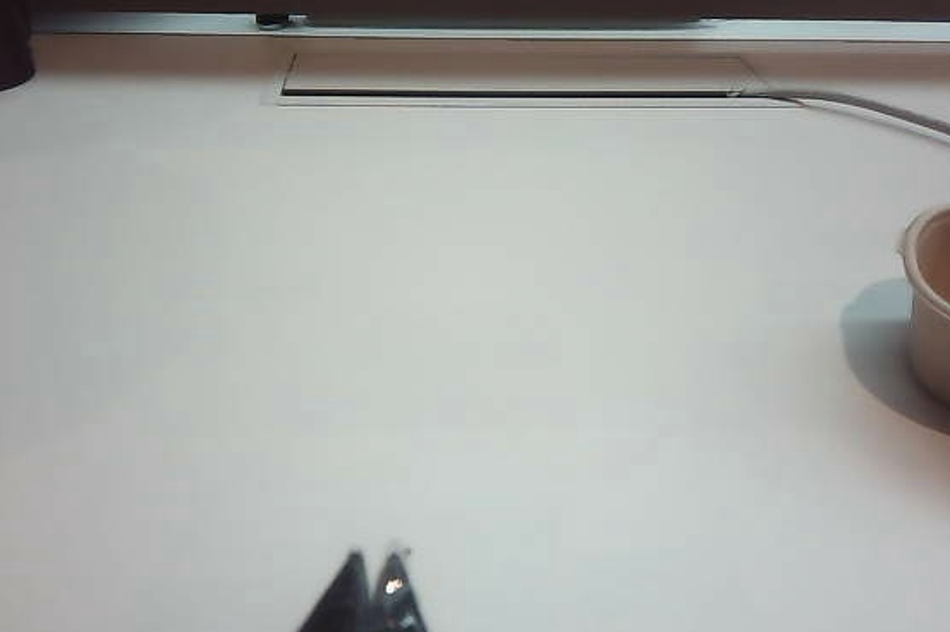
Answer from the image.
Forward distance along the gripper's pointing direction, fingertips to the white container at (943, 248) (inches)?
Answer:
9.7
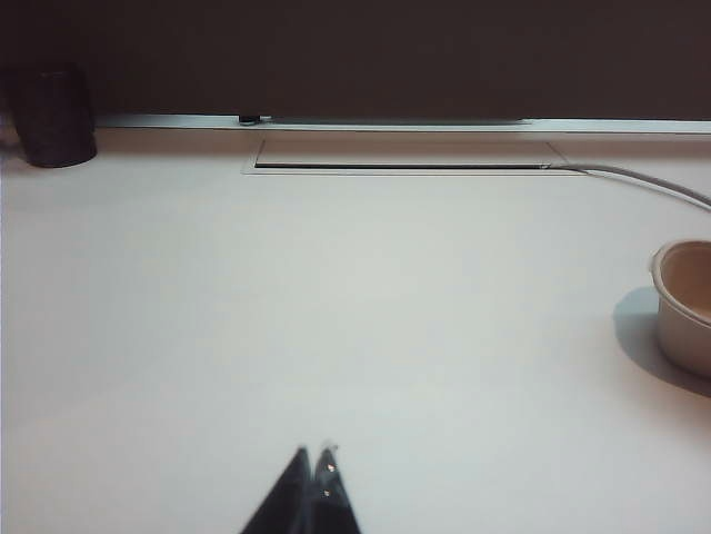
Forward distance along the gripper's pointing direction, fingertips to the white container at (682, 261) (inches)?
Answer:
9.7
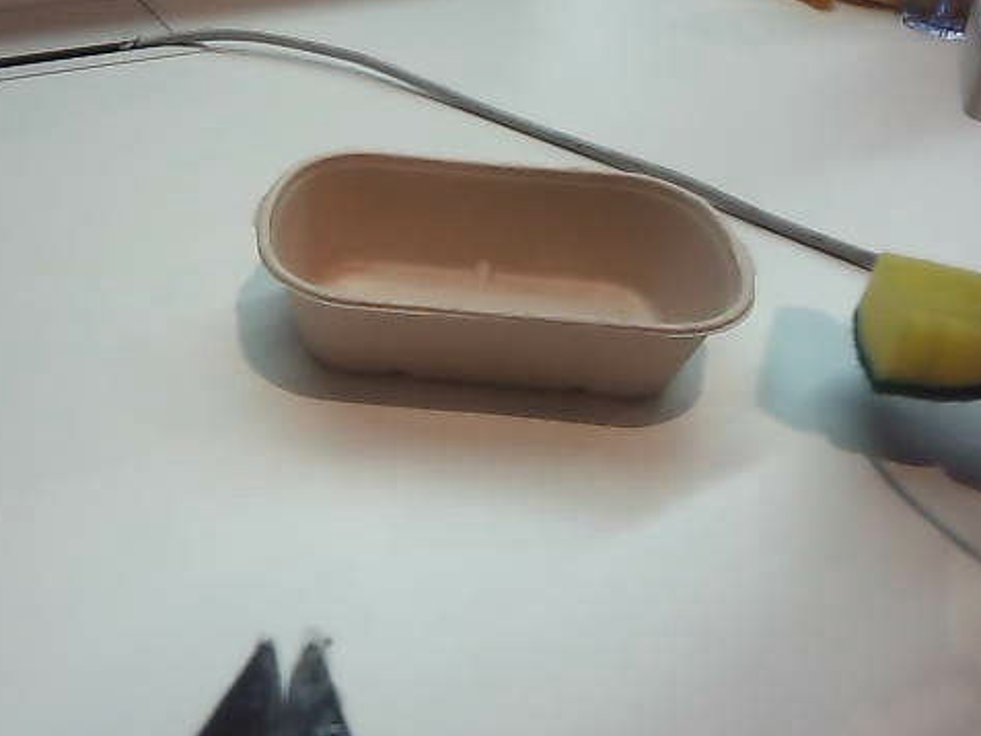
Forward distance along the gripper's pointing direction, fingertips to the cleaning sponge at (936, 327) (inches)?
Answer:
8.4
